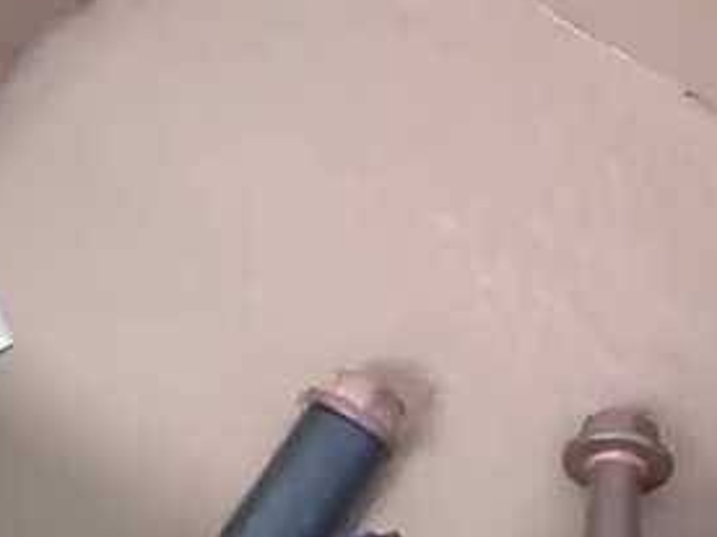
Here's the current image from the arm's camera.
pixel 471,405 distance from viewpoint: 23.0cm.
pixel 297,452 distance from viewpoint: 20.9cm.
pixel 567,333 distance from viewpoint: 23.6cm.
